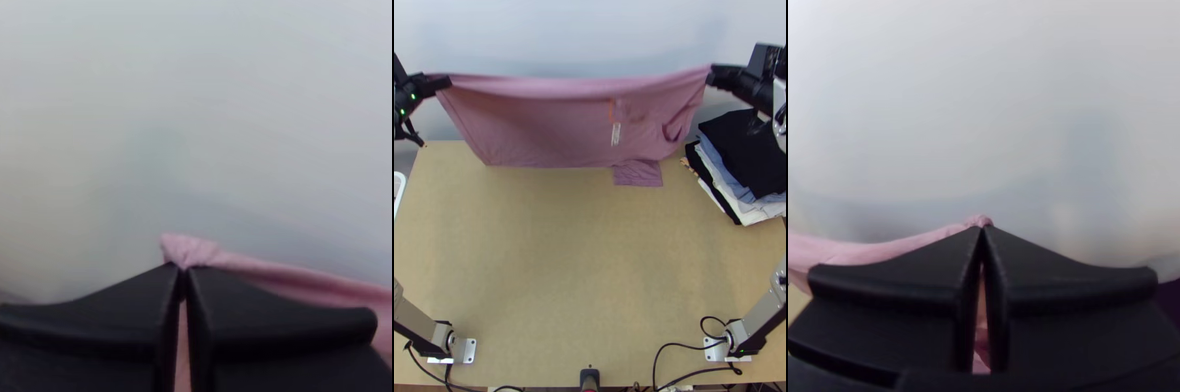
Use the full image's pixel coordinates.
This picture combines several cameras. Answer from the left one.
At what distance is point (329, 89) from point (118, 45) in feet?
0.812

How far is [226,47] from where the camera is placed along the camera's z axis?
10.57 inches

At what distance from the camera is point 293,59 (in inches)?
10.44

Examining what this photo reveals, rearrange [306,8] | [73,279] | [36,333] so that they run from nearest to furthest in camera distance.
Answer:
[36,333], [306,8], [73,279]

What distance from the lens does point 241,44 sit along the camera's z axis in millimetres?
265

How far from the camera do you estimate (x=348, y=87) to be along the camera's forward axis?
0.270 metres

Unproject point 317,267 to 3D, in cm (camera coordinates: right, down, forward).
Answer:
(20.2, 11.7, 41.5)

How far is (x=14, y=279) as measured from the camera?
1.767ft

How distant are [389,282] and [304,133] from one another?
359 mm

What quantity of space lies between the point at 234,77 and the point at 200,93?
0.043m

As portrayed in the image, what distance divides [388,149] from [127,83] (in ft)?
1.123

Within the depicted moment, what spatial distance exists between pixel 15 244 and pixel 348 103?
0.618 m

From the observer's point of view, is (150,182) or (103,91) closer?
(103,91)

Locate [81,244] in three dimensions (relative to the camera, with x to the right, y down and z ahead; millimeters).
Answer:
(-196, 85, 444)

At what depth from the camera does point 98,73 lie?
0.295 meters

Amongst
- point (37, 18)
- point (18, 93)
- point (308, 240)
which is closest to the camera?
point (37, 18)

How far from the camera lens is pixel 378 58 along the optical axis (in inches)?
9.55

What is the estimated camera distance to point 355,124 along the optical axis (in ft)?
0.956

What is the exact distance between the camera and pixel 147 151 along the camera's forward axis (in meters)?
0.344

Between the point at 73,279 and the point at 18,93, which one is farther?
the point at 73,279

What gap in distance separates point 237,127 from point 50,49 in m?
0.258

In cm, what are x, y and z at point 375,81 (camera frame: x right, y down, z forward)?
(21.6, -13.5, 25.8)

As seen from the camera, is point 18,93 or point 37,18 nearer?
point 37,18
